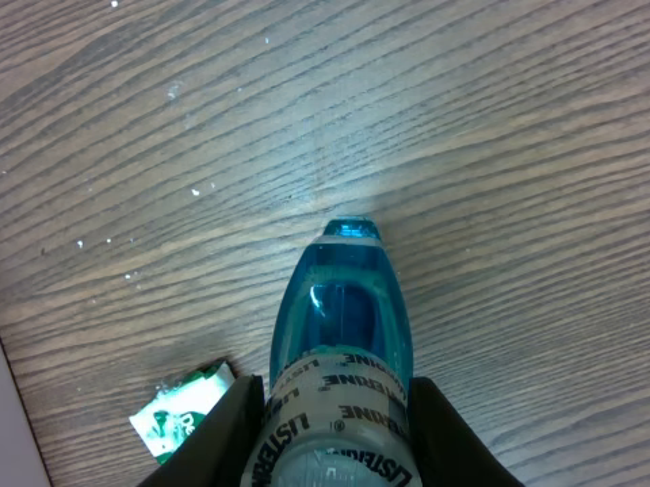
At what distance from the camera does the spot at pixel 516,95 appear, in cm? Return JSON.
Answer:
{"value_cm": 22.3}
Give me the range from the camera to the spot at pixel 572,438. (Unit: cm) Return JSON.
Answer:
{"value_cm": 24.1}
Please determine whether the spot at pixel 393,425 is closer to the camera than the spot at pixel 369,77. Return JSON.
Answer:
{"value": true}
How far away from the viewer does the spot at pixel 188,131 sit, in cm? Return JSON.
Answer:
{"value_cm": 24.1}
